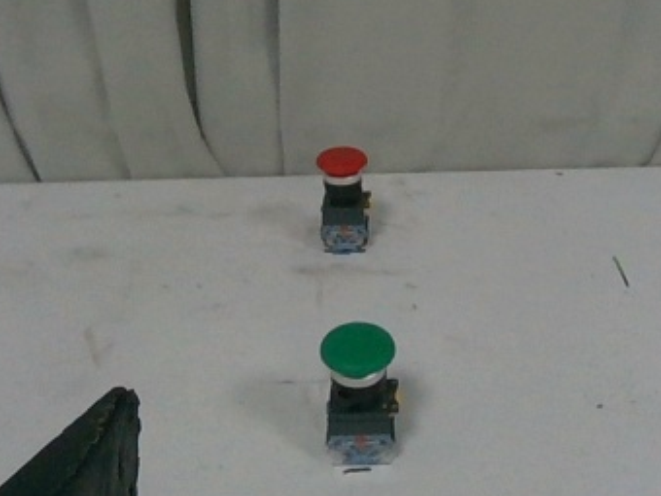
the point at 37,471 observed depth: 3 inches
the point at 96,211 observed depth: 27 inches
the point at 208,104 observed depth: 26 inches
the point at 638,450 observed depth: 17 inches
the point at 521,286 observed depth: 22 inches
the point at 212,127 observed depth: 27 inches
